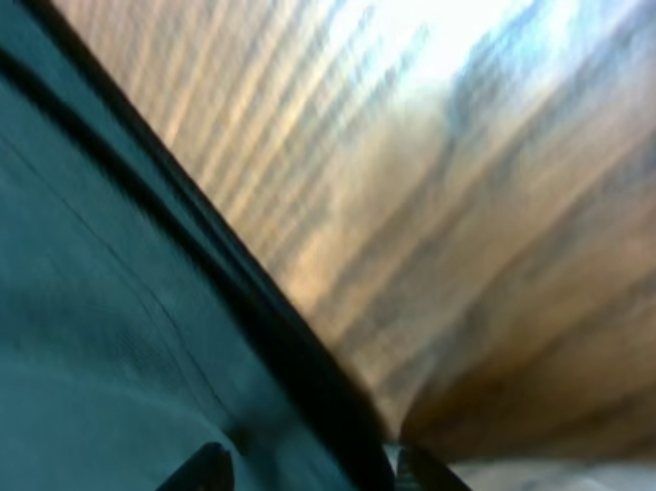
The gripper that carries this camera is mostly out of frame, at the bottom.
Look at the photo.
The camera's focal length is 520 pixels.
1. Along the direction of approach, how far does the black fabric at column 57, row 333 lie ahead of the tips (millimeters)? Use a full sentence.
The gripper's remaining advance to be level with the black fabric at column 57, row 333 is 44 millimeters.
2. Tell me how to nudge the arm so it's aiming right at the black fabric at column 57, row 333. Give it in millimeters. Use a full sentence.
To center the black fabric at column 57, row 333 on the tool axis, the gripper moves 67 millimeters to the left and 3 millimeters up.
